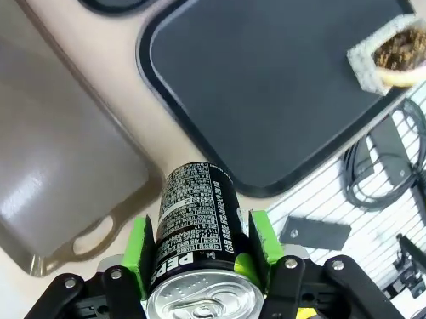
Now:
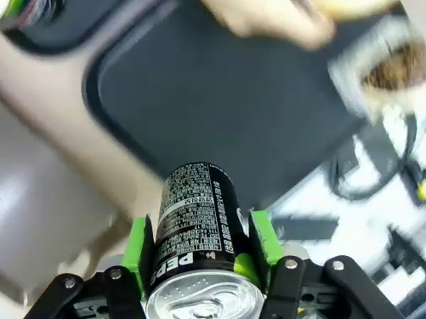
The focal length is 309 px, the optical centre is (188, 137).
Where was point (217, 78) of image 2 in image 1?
[253, 55]
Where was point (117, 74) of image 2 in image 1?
[168, 42]
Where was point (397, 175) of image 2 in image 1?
[408, 188]
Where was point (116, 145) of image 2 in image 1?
[157, 107]
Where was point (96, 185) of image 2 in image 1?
[133, 145]
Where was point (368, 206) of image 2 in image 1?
[380, 217]
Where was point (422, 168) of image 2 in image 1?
out of view
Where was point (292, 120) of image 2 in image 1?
[315, 101]
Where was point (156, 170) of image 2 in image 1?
[191, 134]
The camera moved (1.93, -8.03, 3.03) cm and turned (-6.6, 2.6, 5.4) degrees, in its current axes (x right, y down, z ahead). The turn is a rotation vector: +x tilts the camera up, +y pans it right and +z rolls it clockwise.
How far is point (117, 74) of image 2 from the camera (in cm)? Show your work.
In image 1: (168, 42)
Lens distortion: small
Corrected for the turn = (168, 42) rotated by (6.6, -2.6, -5.4) degrees = (142, 4)
Parallax in y = 4 - 74 = -70 px
Pixels from centre = 4 - 137 = -133 px
Depth = (focal length * move down - pixels from centre * move ahead) / parallax = (309 * (-8.03) - (-133) * 3.03) / (-70) = (-2481.27 - (-402.99)) / (-70) = -2078.28 / (-70) = 29.7 cm
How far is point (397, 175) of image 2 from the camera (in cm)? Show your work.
In image 1: (408, 188)
Lens distortion: too large to triangulate
Estimated depth ~ 55.2 cm
